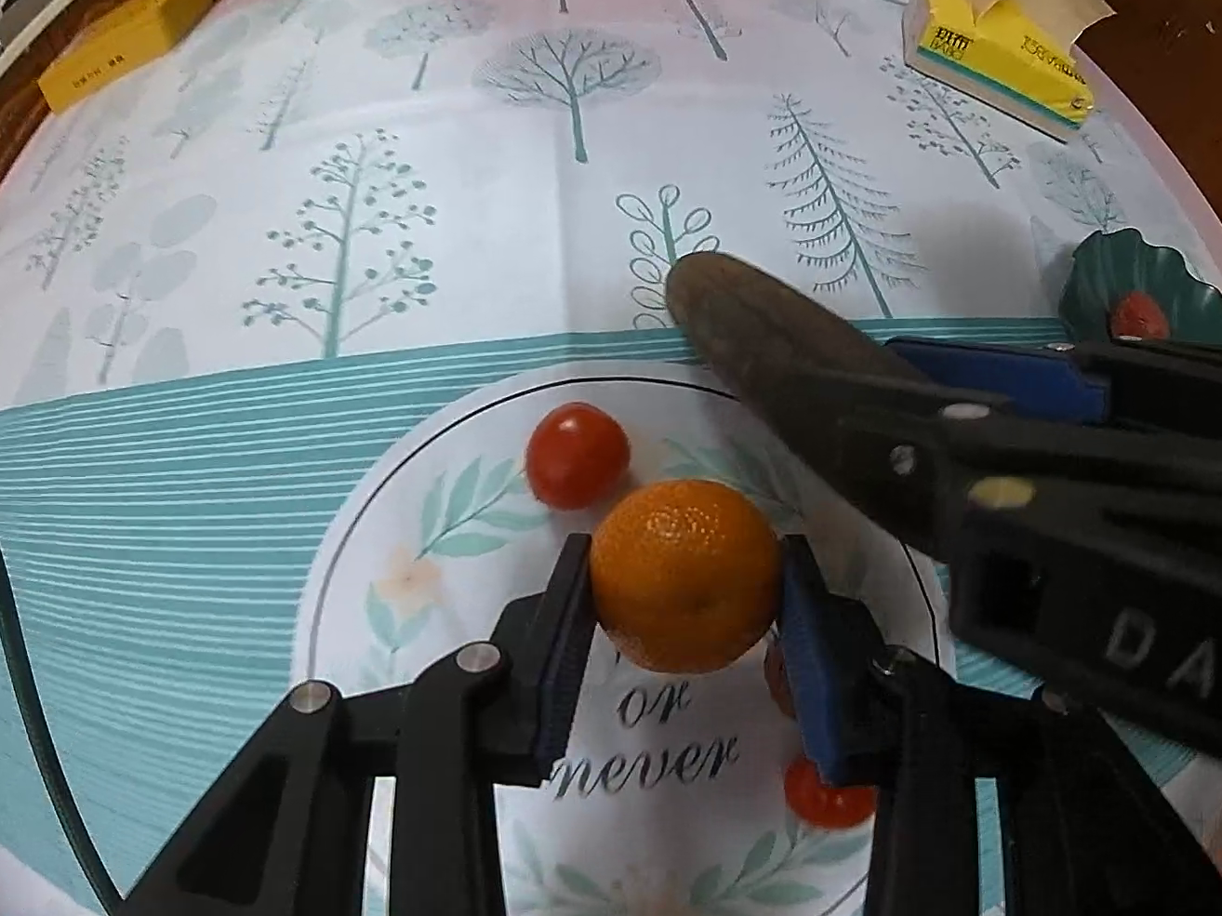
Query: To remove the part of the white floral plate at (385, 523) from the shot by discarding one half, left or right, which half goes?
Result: Left.
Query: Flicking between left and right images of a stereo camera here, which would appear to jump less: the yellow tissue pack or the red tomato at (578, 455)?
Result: The yellow tissue pack.
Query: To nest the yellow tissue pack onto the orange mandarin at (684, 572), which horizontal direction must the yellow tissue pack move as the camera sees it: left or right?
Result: Left.
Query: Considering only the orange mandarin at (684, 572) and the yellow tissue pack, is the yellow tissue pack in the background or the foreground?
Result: The background.
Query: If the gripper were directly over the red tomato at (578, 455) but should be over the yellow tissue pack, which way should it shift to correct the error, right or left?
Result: Right.
